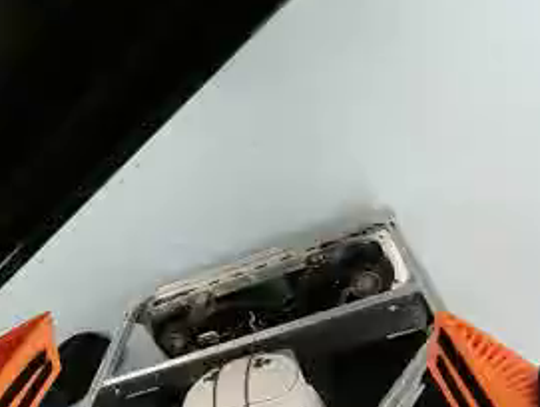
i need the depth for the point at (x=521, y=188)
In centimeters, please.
91.6 cm

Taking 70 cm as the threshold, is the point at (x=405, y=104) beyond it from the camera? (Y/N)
Y

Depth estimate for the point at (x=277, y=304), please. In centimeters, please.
91.4 cm

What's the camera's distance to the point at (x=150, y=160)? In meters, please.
0.890 m

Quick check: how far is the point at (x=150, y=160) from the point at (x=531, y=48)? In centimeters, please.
68.4 cm

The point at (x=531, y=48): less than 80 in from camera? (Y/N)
Y

